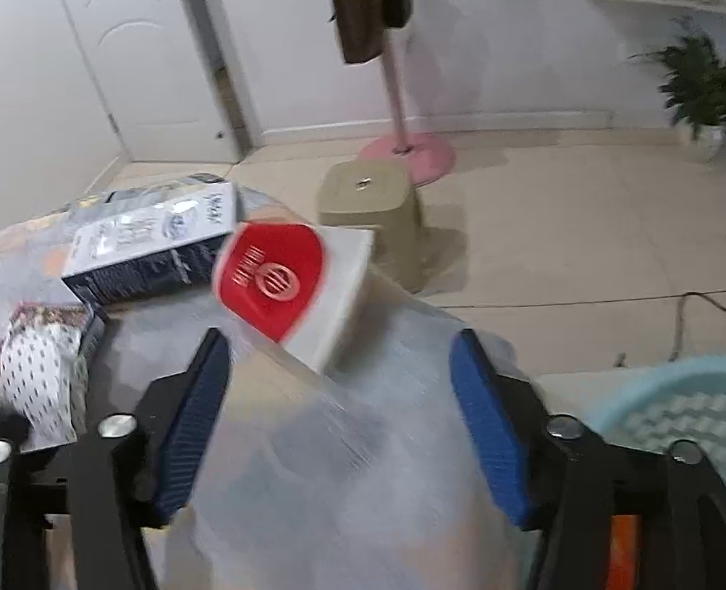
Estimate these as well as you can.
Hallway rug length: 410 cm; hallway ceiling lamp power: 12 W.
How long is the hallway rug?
The hallway rug is 410 cm long.
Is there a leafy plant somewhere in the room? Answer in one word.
Yes
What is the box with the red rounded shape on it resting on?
It is resting on the table, which has a clear plastic cover.
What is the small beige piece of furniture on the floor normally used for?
It is a stool, normally used for sitting on.
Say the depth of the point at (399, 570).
~6.1 inches
